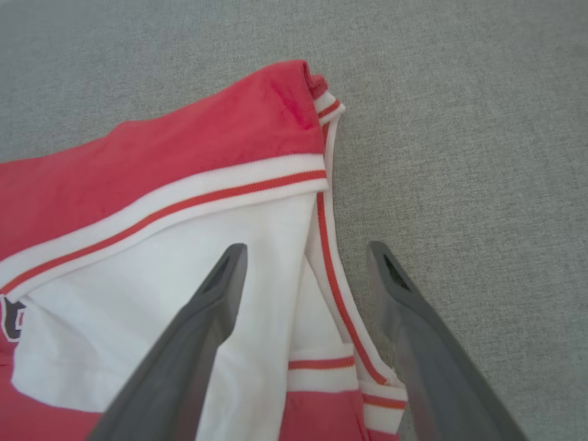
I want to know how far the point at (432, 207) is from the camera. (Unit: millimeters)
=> 140 millimeters
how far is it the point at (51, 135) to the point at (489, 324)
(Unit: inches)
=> 11 inches
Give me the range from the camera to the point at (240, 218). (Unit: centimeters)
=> 14 centimeters
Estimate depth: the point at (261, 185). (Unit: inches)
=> 5 inches
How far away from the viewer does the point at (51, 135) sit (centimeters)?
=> 21 centimeters
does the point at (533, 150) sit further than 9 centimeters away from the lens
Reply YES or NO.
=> YES
